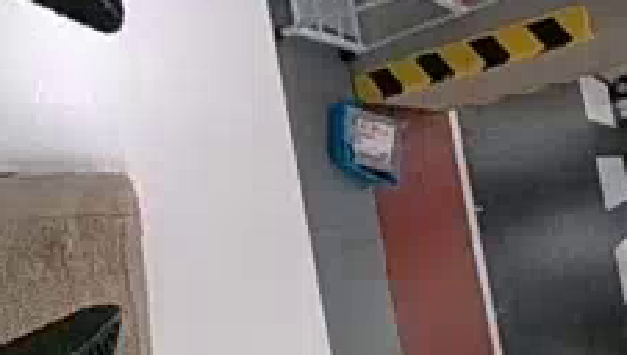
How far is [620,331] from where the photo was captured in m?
5.23

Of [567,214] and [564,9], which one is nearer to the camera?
[564,9]

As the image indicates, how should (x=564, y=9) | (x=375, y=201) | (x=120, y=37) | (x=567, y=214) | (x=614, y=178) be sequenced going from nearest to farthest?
(x=120, y=37) → (x=564, y=9) → (x=375, y=201) → (x=567, y=214) → (x=614, y=178)

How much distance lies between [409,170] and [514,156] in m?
1.52

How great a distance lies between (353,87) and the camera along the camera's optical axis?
83.72 inches

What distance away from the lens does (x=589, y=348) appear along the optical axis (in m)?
4.28

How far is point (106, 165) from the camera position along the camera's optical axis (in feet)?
0.94

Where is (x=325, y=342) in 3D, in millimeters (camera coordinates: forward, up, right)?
(390, -106, 9)

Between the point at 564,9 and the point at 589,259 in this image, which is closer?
the point at 564,9

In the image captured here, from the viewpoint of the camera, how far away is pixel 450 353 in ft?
8.00

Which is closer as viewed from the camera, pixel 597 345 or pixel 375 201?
pixel 375 201

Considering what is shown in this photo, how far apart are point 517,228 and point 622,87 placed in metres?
5.80

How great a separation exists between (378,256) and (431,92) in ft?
2.10

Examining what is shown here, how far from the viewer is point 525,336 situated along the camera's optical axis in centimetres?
320.9

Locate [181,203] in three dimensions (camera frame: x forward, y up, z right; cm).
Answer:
(31.8, -1.4, -6.8)

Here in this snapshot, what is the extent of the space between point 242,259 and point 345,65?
5.974ft

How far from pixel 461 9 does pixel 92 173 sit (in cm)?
167.5

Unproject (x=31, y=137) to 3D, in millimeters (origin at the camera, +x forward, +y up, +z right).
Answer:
(262, 17, -119)

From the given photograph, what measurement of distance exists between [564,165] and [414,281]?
3.00 metres

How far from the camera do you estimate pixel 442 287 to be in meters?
2.50

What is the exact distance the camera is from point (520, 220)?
3534mm

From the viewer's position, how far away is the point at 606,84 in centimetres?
781.0

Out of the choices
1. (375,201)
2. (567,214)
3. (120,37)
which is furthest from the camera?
(567,214)
